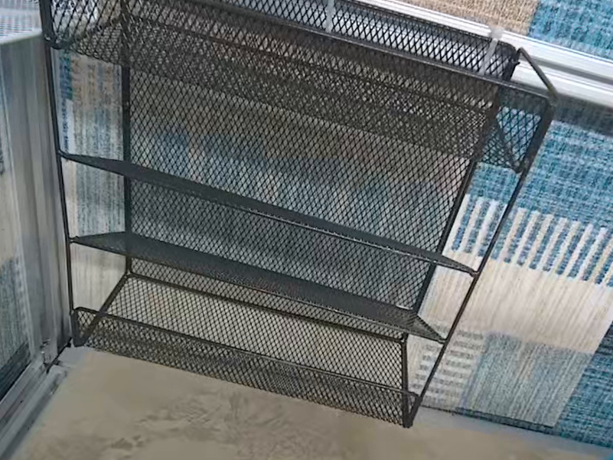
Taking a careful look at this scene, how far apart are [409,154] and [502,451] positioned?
342 millimetres

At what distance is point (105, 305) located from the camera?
538 millimetres

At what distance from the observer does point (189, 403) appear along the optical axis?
1.805 ft

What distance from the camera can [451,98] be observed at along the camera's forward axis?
44.3 centimetres

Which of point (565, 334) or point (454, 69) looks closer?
point (454, 69)

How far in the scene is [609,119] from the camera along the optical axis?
0.48 m

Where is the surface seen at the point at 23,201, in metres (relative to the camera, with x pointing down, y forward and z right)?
(-0.023, 0.539, -0.283)

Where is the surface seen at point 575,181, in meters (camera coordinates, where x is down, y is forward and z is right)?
(-0.043, 0.508, 0.268)

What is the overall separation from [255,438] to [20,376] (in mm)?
283

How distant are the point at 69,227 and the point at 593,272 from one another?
1.856ft

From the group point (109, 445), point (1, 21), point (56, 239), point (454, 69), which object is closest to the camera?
point (1, 21)

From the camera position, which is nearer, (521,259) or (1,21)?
(1,21)

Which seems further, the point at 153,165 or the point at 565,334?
the point at 565,334

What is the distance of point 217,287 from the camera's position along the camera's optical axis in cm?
57.0

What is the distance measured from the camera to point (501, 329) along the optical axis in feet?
1.91

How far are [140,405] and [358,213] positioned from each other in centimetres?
29.6

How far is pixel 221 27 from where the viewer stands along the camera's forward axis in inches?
17.57

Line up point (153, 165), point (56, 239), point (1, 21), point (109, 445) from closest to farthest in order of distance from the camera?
point (1, 21), point (109, 445), point (153, 165), point (56, 239)

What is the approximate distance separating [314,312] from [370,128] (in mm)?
200

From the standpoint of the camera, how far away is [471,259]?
55.5cm

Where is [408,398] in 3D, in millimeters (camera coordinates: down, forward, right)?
(158, 494, 102)

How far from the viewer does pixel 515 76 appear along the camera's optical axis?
1.397 feet

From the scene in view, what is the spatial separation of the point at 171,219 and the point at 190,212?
0.074ft
